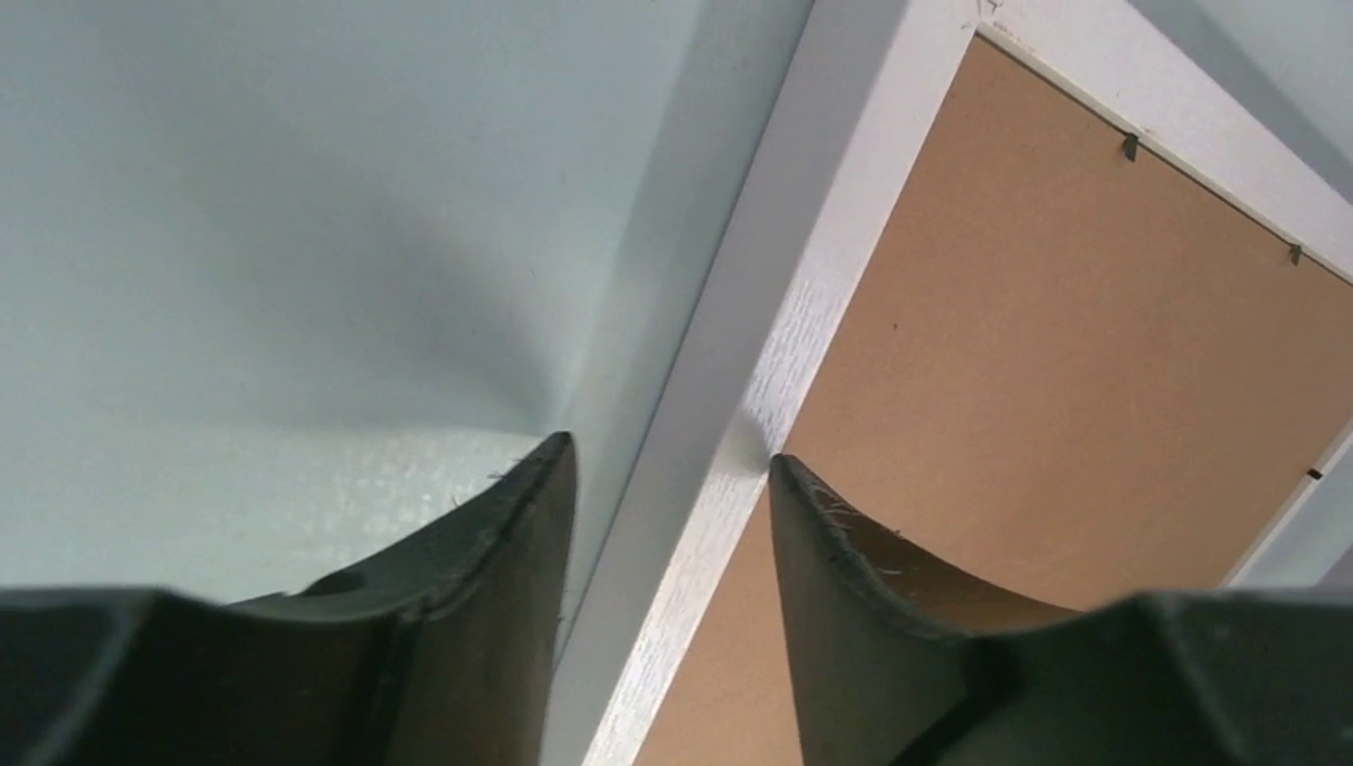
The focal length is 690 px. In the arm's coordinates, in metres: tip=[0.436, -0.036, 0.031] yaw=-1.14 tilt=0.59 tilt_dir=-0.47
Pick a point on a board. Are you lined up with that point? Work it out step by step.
Board: pixel (1085, 351)
Where the gripper would land: (657, 449)
Offset right in the picture ≈ 0.153 m
Offset up in the picture ≈ -0.012 m (measured parallel to the ground, though from here the point appears above the landing spot)
Picture right, in the arm's axes = (cos(yaw), sin(yaw)) = (cos(-1.14), sin(-1.14)) = (0.418, -0.909)
Picture up, in the arm's axes = (-sin(yaw), cos(yaw)) = (0.909, 0.418)
Move = offset right × picture right + offset up × picture up = 0.153 × (0.418, -0.909) + (-0.012) × (0.909, 0.418) = (0.053, -0.144) m
New position = tip + move = (0.436, -0.036) + (0.053, -0.144) = (0.489, -0.180) m
Distance to move = √(0.053² + (-0.144)²) = 0.153 m
Lined up (within 0.02 m)? 0.153 ≥ 0.02, so no
